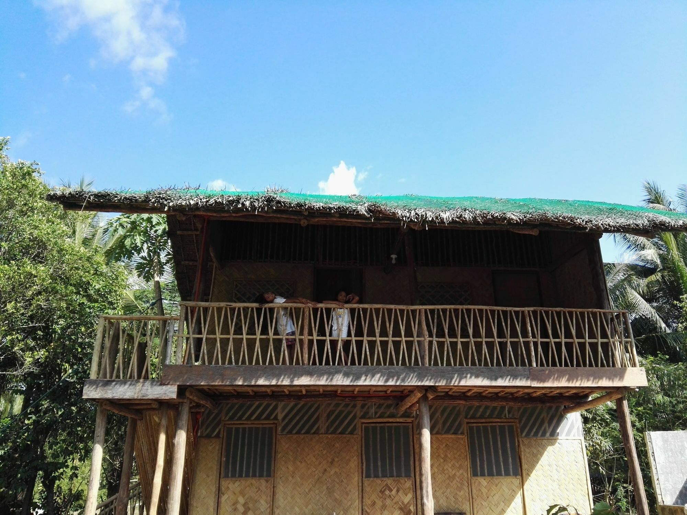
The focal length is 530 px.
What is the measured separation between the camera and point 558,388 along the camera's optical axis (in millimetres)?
6609

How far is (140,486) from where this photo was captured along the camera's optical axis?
8.66 m

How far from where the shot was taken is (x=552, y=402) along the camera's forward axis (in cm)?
800

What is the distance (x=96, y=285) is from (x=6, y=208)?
2427mm

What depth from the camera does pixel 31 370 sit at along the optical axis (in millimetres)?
11000

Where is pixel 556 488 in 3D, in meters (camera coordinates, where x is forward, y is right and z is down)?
(8.17, 3.30, 3.58)

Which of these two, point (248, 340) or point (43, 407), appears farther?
point (43, 407)

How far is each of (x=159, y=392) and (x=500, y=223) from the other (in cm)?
455

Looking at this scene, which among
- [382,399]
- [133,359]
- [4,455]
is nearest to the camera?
[133,359]

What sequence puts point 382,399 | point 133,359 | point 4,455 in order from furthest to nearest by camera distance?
point 4,455, point 382,399, point 133,359

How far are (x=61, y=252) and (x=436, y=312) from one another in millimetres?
8443

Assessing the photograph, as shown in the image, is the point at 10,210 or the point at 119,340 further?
the point at 10,210

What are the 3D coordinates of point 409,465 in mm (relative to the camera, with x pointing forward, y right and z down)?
(8008, 1011, 3164)

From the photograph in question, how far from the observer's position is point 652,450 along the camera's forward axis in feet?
25.4

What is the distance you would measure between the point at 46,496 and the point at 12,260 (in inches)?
207

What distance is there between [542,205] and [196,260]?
18.6ft

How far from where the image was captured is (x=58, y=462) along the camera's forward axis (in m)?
11.0

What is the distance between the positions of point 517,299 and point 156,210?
19.3 ft

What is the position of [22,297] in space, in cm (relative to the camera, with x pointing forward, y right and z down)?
(1038, -632, 79)

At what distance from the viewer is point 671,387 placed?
41.7 feet

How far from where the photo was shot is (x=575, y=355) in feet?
21.7

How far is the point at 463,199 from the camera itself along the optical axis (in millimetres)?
8242

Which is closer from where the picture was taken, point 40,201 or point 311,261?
point 311,261
